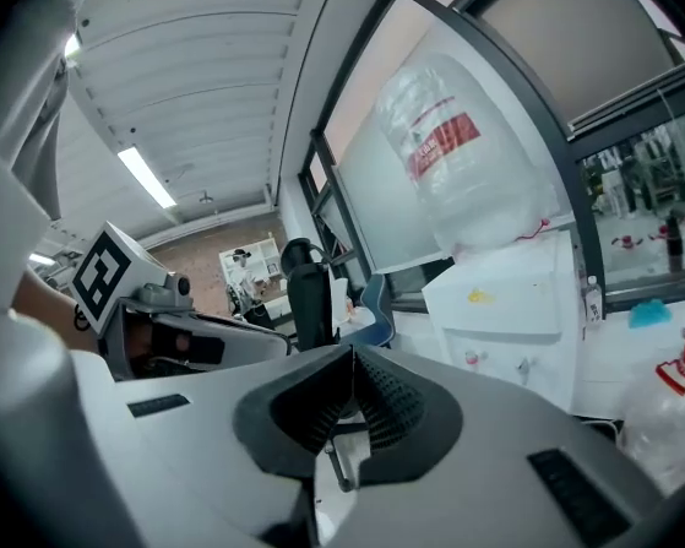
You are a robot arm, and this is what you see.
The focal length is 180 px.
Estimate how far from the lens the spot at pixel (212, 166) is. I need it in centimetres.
208 centimetres
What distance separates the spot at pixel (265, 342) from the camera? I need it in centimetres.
14 centimetres
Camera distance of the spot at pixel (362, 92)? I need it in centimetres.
112 centimetres
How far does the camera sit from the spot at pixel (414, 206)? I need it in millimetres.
1187 millimetres
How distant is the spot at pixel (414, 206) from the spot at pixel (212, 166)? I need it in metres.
2.73 metres
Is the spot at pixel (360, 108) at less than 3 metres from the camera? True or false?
True
